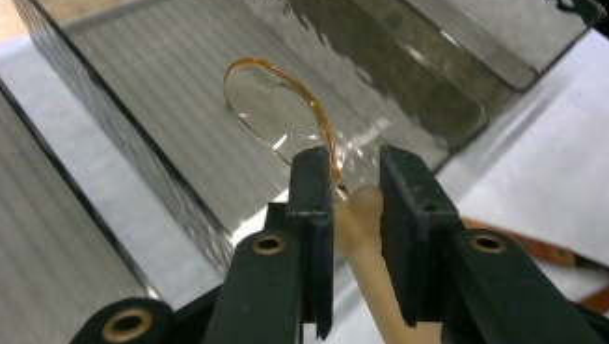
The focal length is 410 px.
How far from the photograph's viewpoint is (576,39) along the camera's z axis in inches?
10.89

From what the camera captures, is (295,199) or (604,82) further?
(604,82)

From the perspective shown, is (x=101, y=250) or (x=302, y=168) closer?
(x=302, y=168)

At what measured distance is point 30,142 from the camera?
0.24 meters

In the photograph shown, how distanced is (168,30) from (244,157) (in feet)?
0.41

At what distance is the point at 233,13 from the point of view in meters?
0.33

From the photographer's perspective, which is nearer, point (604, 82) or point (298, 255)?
point (298, 255)

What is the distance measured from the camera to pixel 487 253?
0.220ft

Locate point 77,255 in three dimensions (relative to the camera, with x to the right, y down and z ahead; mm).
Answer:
(-119, 44, 219)

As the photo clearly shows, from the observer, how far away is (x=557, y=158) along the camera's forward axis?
31.8 centimetres

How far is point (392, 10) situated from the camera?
0.26m

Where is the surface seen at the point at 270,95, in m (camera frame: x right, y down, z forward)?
(-0.024, -0.056, 0.294)

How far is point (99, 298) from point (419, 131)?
0.683ft

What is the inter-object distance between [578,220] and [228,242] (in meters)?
0.27

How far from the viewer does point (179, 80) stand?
0.940 ft

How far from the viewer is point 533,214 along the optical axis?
0.29m

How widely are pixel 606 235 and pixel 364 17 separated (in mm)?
239
